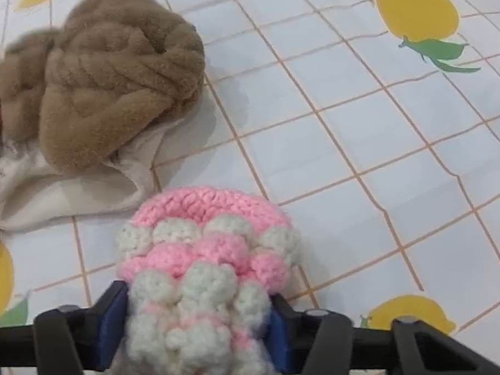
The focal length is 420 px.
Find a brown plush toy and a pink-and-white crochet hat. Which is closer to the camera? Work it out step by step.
Brown plush toy: pixel (122, 67), depth ≈ 18.5 cm
Pink-and-white crochet hat: pixel (205, 255), depth ≈ 12.3 cm
Compare the depths: 12.3 < 18.5
Closer to the camera: pink-and-white crochet hat
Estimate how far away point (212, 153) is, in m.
0.218
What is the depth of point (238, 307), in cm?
11.2
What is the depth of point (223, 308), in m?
0.111
